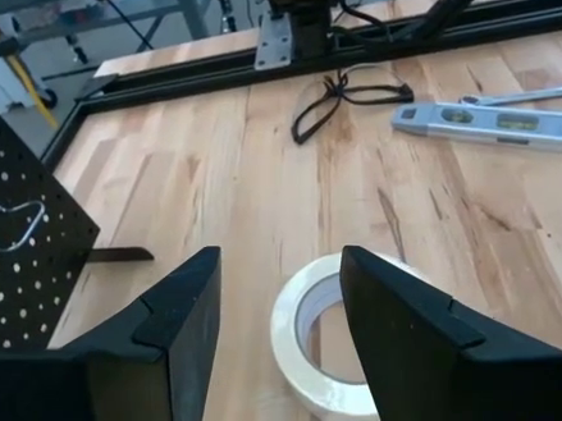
Is the roll at 337,401 less than 30 cm from the gripper's fingertips? True or false?
=> True
